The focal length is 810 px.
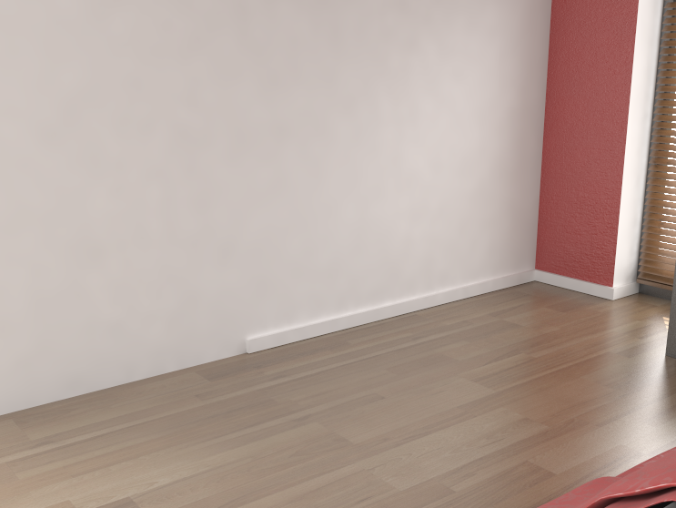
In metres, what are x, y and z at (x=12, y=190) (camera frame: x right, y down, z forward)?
(-1.10, -0.21, 2.72)

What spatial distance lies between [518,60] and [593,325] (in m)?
1.40

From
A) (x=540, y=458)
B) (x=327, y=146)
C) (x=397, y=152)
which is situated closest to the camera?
(x=540, y=458)

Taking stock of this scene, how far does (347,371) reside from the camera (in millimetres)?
3217

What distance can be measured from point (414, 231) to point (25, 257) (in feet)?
6.08

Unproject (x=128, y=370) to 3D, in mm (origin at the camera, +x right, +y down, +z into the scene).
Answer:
(-814, 451, 3108)

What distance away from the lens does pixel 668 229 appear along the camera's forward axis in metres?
4.10

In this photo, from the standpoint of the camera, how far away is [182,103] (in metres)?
3.06

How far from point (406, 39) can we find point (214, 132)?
1.06m

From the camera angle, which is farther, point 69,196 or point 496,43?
point 496,43

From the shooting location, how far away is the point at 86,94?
2826 mm

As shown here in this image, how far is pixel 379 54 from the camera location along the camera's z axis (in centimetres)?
360

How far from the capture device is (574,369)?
323 cm

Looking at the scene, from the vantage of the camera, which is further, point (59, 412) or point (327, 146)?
point (327, 146)

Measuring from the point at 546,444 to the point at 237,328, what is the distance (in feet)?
4.56

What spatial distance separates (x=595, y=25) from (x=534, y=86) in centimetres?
41

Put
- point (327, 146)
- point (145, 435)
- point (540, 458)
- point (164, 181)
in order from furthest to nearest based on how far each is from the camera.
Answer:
point (327, 146) > point (164, 181) > point (145, 435) > point (540, 458)

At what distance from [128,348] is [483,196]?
2.01 m

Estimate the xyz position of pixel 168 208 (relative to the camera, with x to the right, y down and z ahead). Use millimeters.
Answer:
(-650, -172, 3096)

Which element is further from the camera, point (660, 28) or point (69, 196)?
point (660, 28)

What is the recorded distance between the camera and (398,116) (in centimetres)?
373

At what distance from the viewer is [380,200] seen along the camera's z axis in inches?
148

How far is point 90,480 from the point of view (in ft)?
7.79
